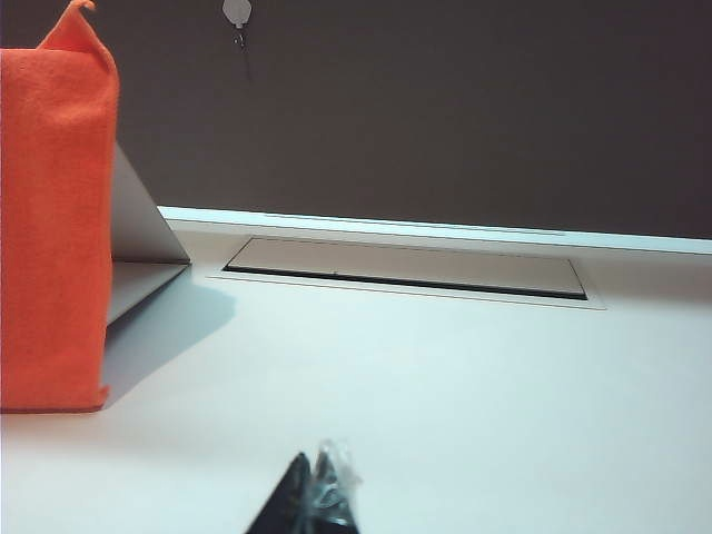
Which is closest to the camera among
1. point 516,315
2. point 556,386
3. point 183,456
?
point 183,456

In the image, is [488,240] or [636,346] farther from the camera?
[488,240]

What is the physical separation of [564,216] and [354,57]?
0.298m

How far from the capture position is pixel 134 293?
46.5cm

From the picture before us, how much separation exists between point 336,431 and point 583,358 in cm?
21.1

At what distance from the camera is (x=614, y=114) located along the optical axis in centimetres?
53.1

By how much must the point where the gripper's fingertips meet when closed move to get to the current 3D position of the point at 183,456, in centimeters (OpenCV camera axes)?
(-10.0, 7.9, 21.4)

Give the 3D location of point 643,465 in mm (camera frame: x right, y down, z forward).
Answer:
(171, 122, 310)

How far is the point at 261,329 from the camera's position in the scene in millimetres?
440

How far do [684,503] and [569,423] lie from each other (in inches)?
3.03

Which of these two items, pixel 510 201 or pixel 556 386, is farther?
pixel 510 201

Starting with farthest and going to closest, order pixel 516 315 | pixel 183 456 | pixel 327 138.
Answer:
1. pixel 327 138
2. pixel 516 315
3. pixel 183 456

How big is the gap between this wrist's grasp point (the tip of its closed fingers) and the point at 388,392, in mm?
278

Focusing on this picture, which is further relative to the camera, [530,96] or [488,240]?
[488,240]

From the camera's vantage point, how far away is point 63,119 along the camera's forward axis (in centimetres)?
31.6

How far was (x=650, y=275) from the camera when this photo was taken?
1.785 feet

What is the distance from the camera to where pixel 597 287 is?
516 mm

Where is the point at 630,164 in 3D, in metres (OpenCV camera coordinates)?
(0.290, -0.110, 0.551)

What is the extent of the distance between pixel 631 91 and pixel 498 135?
0.135 m

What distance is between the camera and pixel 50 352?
0.338 metres

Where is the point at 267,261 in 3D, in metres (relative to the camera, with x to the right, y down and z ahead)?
(-0.105, -0.004, 0.561)

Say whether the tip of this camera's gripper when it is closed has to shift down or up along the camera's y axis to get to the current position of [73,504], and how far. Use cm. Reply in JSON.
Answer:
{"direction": "down", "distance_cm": 9.3}

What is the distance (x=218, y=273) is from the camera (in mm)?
538

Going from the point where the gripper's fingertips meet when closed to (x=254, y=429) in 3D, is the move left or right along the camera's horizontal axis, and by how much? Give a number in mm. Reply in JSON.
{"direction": "left", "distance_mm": 62}

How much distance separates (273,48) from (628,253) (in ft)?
1.531

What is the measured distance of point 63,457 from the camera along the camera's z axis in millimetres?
307

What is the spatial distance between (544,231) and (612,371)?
241 mm
